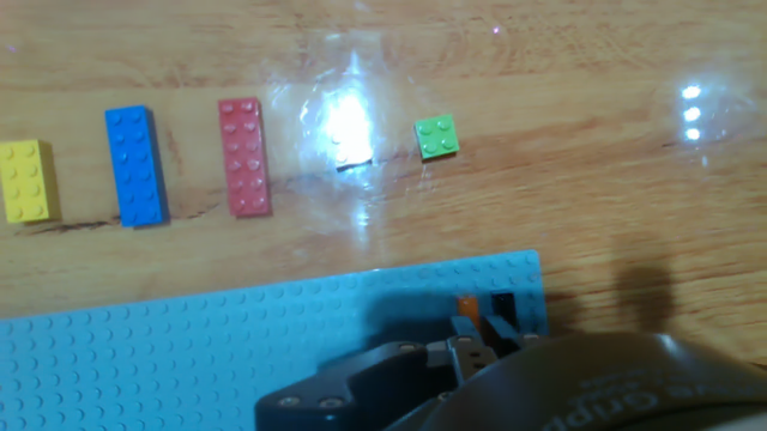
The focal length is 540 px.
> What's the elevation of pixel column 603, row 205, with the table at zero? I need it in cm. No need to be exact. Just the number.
0
